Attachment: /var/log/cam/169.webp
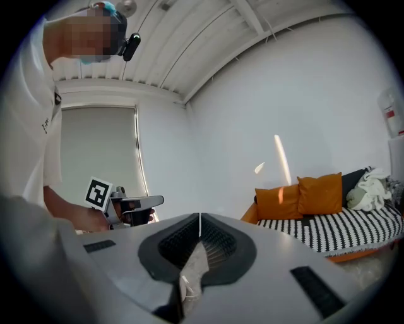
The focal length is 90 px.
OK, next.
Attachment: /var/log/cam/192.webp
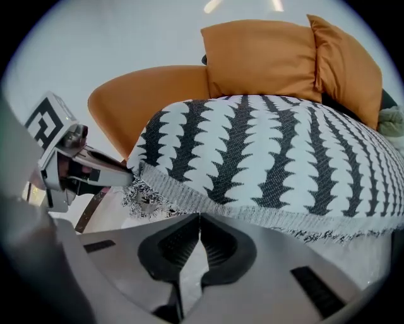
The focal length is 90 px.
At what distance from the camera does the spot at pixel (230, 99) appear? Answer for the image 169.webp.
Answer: 1.28 m
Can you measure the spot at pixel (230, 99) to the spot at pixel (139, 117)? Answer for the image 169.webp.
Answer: 1.45 m
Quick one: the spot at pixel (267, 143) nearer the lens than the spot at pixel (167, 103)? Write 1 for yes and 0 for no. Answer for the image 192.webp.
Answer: 1
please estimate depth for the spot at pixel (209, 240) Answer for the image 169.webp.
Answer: 0.09 m
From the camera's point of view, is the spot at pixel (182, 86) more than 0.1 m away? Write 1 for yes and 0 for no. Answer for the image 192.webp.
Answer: 1
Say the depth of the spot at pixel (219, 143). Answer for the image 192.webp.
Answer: 0.12 m
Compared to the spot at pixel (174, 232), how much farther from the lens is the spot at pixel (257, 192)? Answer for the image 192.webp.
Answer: 0.03 m
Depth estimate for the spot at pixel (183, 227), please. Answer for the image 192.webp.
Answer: 0.07 m
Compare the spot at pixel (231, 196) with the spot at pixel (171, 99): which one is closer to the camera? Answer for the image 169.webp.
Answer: The spot at pixel (231, 196)
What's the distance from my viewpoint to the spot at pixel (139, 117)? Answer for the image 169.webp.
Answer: 1.24 m
